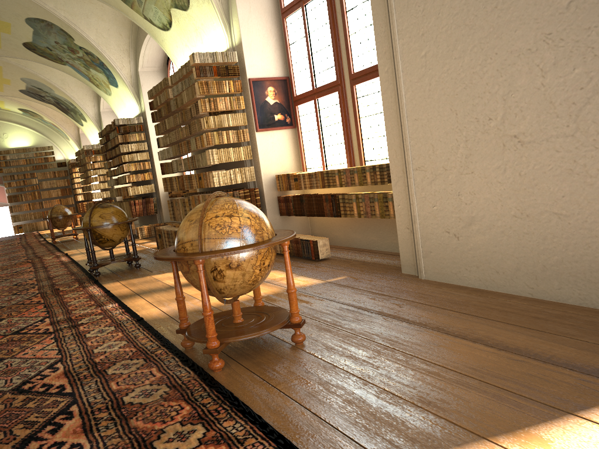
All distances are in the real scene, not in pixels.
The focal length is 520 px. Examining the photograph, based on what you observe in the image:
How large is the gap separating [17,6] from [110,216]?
27.7 feet

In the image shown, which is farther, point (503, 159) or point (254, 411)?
point (503, 159)

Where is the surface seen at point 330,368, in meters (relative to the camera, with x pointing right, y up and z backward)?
(0.24, -1.03, -3.99)

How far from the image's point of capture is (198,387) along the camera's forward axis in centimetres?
390

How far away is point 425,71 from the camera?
5.68m

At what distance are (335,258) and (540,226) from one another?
4074 mm

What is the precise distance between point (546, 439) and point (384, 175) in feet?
16.1

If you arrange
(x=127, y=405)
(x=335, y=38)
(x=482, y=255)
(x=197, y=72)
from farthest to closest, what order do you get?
(x=197, y=72), (x=335, y=38), (x=482, y=255), (x=127, y=405)

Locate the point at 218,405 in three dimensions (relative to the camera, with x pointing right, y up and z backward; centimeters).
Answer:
(-56, -117, -355)

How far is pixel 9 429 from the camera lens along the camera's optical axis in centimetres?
363

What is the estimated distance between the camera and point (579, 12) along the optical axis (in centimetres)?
414

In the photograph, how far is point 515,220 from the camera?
502 centimetres

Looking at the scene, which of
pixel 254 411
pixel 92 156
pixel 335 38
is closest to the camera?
pixel 254 411

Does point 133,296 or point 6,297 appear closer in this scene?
point 133,296

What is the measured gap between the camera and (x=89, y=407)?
3.83 meters

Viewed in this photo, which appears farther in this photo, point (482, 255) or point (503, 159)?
point (482, 255)

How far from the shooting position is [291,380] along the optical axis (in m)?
3.87

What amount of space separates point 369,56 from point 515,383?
19.5 feet

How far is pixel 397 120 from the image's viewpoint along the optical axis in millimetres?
6355

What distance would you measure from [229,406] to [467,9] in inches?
168

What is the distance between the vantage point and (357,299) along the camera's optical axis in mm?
5833

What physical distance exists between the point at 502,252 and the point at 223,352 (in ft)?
9.58

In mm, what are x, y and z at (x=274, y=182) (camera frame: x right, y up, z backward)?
(-485, 1030, -10124)
